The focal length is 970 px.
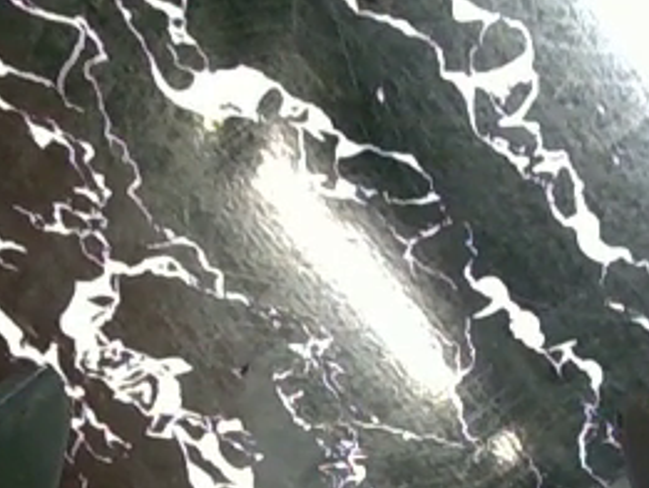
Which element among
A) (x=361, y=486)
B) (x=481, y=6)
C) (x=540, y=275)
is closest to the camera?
(x=481, y=6)

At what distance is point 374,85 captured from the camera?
0.28m

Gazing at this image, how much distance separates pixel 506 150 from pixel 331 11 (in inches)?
2.51

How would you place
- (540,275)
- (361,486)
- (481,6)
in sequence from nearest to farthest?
(481,6), (540,275), (361,486)

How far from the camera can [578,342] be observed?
297mm

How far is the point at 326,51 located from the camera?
0.28 metres

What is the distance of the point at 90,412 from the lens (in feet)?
1.02

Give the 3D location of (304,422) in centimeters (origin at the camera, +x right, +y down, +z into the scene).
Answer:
(-0.6, 5.7, 30.9)

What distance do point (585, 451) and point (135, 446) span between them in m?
0.14

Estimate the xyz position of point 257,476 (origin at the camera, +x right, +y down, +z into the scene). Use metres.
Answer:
(-0.022, 0.076, 0.315)

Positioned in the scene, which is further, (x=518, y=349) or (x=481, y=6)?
(x=518, y=349)

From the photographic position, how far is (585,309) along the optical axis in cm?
29.4

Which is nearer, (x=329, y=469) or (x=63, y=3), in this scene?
(x=63, y=3)

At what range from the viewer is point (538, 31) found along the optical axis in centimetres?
27.2

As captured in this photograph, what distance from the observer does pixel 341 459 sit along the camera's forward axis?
1.024 feet

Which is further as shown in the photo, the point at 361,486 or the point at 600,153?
the point at 361,486

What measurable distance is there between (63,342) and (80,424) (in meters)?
0.03

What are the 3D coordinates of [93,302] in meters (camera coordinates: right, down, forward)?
(-0.071, 0.018, 0.300)

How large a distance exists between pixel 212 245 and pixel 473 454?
0.351 feet

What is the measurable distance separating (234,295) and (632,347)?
12.4 centimetres

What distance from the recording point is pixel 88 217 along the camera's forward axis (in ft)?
0.96

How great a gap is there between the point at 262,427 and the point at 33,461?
179 mm

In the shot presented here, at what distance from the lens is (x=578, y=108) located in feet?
0.91
